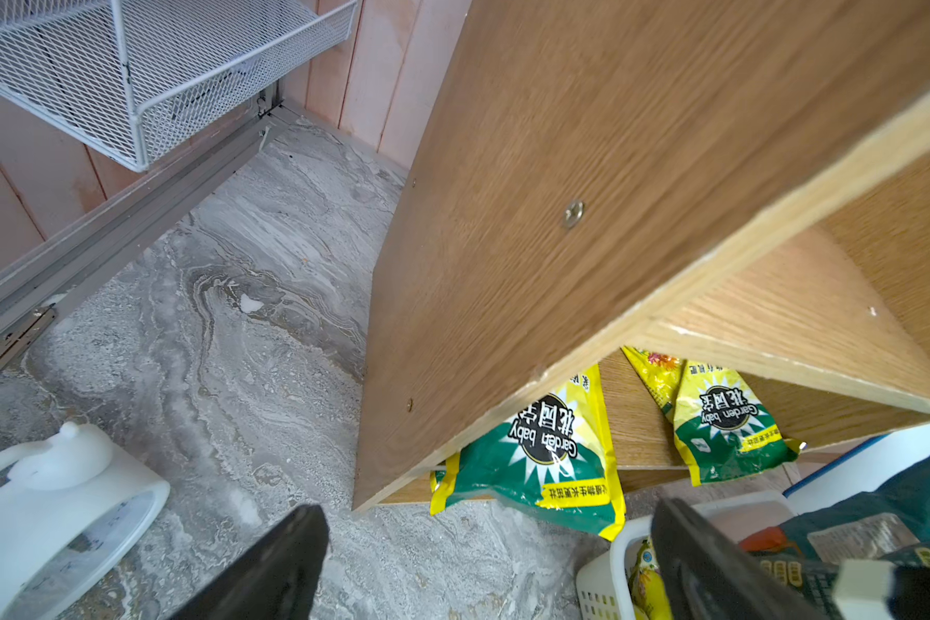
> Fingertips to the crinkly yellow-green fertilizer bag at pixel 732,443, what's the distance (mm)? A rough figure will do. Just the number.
254
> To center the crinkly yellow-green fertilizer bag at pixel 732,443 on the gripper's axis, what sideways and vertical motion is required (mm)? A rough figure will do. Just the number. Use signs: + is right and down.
184, 112
